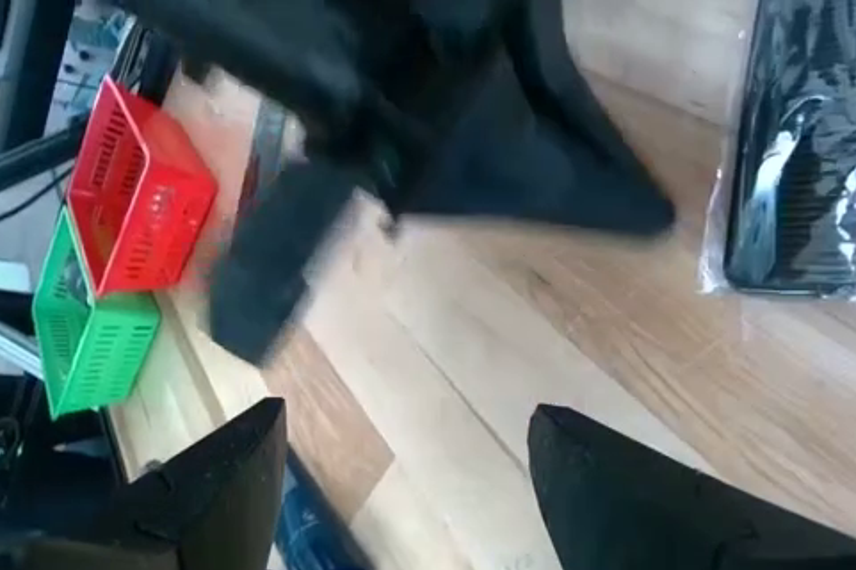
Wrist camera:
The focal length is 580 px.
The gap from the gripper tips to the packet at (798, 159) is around thirteen centimetres.
